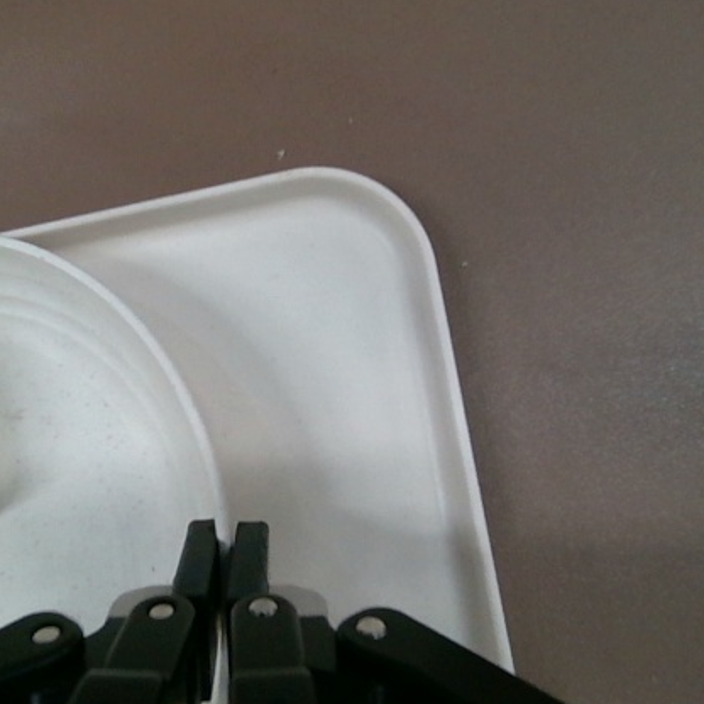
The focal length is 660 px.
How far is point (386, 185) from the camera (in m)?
0.196
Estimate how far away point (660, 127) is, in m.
0.183
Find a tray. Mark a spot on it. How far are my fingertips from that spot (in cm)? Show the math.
Where the fingertips would meet: at (228, 557), depth: about 16.4 cm
Tray: at (288, 290), depth: about 19.1 cm
Ahead = object depth - fingertip depth = 19.1 - 16.4 = 2.7 cm
Right of the fingertips: about 1.6 cm
Down from the fingertips: about -6.8 cm
Distance = sqrt(ahead^2 + right^2 + down^2) = sqrt(2.7^2 + 1.6^2 + (-6.8)^2) = 7.5 cm
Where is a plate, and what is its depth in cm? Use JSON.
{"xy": [95, 459], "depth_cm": 18.7}
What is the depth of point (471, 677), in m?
0.096
